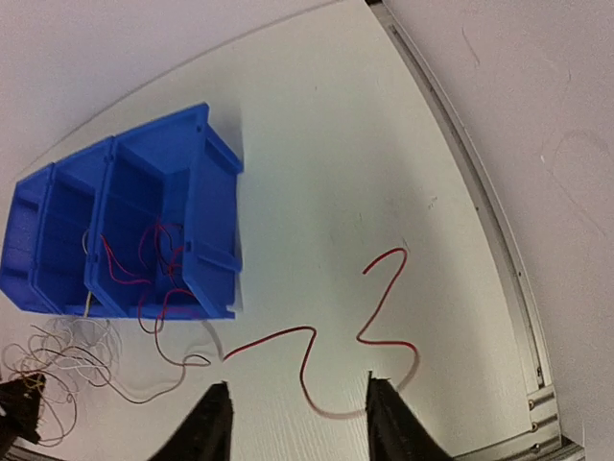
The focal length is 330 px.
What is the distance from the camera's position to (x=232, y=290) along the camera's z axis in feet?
1.282

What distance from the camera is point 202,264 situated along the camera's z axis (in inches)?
12.76

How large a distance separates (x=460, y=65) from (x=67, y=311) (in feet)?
2.090

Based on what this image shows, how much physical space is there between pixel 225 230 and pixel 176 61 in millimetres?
395

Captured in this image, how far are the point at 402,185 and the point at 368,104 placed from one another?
0.424 feet

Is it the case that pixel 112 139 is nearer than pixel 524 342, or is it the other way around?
pixel 524 342

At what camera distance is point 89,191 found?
492 millimetres

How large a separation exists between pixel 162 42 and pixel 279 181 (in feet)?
1.211

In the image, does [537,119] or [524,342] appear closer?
[537,119]

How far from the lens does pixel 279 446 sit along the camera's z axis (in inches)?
13.02

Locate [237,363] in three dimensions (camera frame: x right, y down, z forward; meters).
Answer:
(-0.076, 0.160, 0.373)

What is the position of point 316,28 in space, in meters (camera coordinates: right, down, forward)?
(0.027, -0.345, 0.490)

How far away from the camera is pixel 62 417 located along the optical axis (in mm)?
426

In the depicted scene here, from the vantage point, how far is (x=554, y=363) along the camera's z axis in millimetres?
273

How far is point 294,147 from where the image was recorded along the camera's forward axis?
432 millimetres

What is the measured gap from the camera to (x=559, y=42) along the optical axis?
154mm

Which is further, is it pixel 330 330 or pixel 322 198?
pixel 322 198
